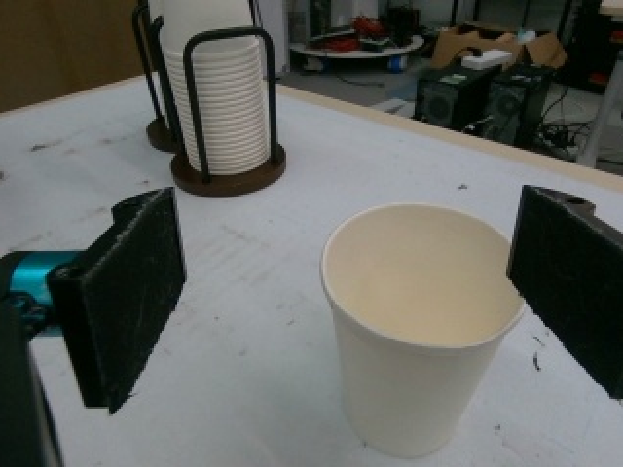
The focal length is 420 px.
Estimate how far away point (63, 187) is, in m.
0.385
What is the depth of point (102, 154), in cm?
43.7
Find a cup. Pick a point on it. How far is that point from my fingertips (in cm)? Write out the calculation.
Where the fingertips would meet: at (346, 257), depth ≈ 11.2 cm
Cup: at (423, 296), depth ≈ 18.3 cm
Ahead = object depth - fingertip depth = 18.3 - 11.2 = 7.1 cm
Right of the fingertips ≈ 3.9 cm
Down from the fingertips ≈ 2.1 cm
Total distance = √(ahead² + right² + down²) = √(7.1² + 3.9² + 2.1²) = 8.4 cm
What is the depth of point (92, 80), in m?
1.810
